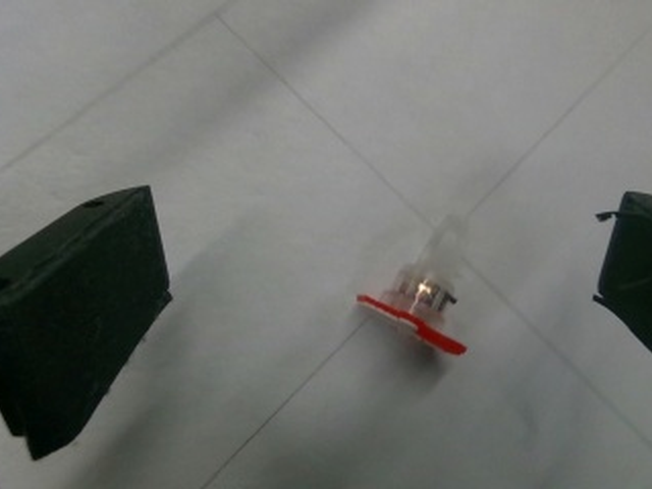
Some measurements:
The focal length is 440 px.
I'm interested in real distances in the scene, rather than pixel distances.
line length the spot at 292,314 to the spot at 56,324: 59 mm
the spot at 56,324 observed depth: 63 mm
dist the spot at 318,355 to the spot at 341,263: 24 mm
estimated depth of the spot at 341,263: 118 mm
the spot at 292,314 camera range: 114 mm
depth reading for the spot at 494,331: 115 mm
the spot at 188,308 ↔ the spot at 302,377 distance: 33 mm
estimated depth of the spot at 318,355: 112 mm
